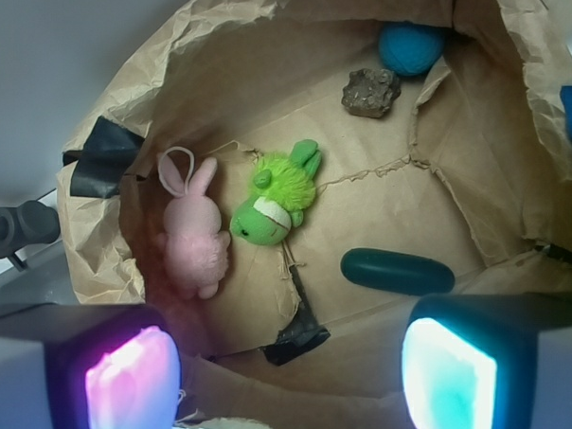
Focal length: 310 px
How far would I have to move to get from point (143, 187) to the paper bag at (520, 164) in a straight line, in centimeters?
24.2 centimeters
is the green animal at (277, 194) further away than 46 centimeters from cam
nope
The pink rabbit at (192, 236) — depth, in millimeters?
199 millimeters
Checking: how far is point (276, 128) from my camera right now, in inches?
8.9 inches
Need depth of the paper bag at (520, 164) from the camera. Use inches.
7.6 inches
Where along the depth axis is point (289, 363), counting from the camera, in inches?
8.4 inches
